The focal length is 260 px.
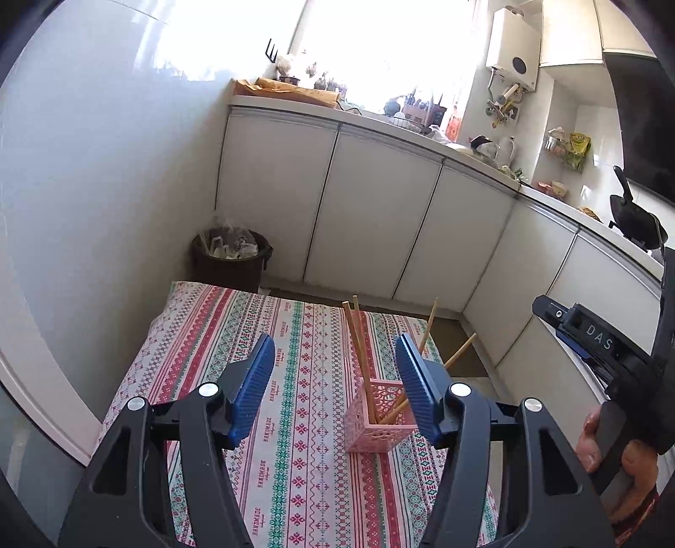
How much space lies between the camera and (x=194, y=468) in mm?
43

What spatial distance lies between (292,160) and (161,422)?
0.90 meters

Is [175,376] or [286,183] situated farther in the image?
[286,183]

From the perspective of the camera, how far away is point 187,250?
73.8 centimetres

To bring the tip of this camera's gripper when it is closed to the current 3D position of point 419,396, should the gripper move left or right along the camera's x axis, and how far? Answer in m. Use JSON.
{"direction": "right", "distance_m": 0.030}

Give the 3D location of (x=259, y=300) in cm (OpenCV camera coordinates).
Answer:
(-17.0, 5.3, 54.9)

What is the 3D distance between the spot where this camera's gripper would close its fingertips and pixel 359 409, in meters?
0.22

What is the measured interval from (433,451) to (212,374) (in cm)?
37.9

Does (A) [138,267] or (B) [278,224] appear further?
(B) [278,224]

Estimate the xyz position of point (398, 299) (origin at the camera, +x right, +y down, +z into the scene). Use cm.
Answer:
(27.2, 10.5, 115.5)

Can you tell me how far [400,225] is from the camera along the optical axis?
0.97 m

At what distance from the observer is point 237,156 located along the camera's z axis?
2.643 ft

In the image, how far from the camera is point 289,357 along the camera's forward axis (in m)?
0.44

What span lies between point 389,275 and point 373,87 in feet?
3.65

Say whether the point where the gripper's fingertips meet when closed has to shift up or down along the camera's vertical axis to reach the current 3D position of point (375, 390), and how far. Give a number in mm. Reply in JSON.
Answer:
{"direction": "down", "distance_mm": 120}

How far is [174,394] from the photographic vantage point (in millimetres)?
303

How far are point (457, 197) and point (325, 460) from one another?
0.97 m

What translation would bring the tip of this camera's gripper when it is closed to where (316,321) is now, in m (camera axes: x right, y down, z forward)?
(-0.045, 0.059, 0.411)

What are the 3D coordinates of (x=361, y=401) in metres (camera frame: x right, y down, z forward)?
(0.030, 0.157, 0.299)

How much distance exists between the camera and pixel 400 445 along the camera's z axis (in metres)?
0.34

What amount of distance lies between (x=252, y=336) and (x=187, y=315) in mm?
140

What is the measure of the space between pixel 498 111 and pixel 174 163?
65.20 inches

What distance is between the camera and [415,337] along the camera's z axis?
22.59 inches

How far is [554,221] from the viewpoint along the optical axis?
685 millimetres

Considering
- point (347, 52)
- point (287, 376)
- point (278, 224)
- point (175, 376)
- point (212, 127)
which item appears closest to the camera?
point (175, 376)

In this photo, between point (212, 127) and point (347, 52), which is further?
point (347, 52)

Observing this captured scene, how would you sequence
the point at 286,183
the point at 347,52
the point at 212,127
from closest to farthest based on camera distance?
the point at 212,127 → the point at 286,183 → the point at 347,52
